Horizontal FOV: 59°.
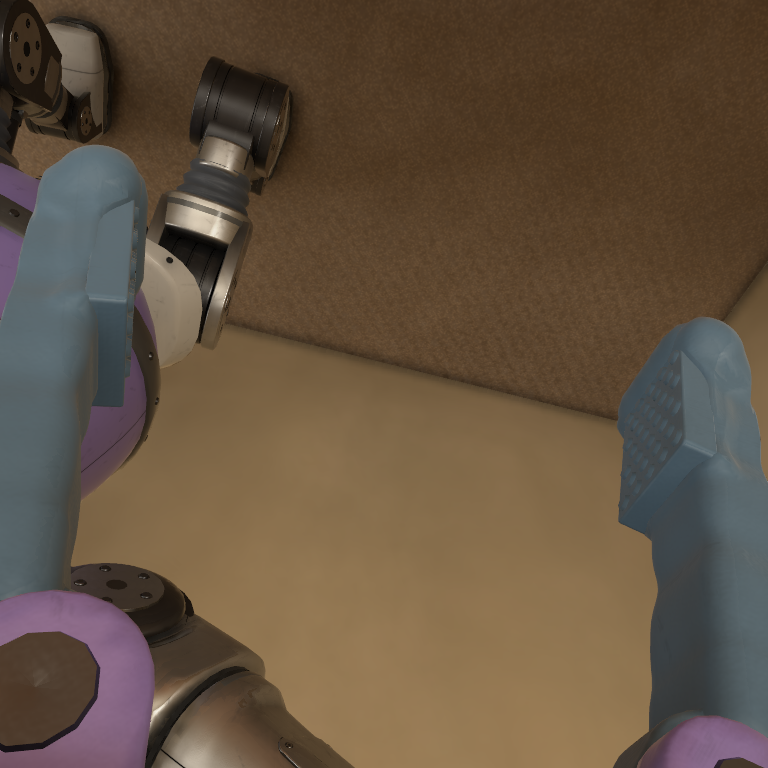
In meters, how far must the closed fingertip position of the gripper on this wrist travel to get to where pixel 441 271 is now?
1.359

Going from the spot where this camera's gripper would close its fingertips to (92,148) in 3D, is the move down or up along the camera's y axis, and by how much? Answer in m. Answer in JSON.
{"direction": "up", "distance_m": 0.021}

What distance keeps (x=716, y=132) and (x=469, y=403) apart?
0.753 meters

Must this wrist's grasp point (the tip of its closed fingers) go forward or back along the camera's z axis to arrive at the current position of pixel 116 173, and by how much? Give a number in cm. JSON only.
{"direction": "back", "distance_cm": 2.4}

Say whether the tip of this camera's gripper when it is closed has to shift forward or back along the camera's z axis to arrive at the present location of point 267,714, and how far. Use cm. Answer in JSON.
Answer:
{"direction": "forward", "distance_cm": 21.6}

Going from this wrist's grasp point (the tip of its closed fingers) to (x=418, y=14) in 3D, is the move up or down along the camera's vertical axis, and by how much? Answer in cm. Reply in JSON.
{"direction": "up", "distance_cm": 61.7}

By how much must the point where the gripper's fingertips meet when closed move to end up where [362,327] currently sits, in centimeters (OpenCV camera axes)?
(-5.5, -11.5, 143.8)

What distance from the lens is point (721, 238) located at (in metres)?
1.392

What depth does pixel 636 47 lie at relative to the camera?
1.171 m

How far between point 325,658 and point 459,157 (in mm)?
937

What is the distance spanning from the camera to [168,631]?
39.2 centimetres

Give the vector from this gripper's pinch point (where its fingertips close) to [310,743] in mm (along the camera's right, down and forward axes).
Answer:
(-42, 201, 208)

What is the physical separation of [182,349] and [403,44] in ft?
2.277

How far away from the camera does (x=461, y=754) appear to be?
98.2 cm

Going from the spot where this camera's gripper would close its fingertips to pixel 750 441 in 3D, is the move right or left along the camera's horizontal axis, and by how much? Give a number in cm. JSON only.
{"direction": "right", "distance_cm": 5.7}

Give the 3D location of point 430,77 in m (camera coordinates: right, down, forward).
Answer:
(0.084, -0.555, 1.217)

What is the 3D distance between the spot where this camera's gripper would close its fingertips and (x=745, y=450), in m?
0.066

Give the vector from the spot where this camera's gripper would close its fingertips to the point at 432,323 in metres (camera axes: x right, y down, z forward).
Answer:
(0.108, -0.123, 1.422)

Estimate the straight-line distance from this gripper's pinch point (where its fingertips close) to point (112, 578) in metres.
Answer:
0.351

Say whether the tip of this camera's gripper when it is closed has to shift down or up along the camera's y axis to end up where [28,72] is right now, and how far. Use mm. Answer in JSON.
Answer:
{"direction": "up", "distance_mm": 417}
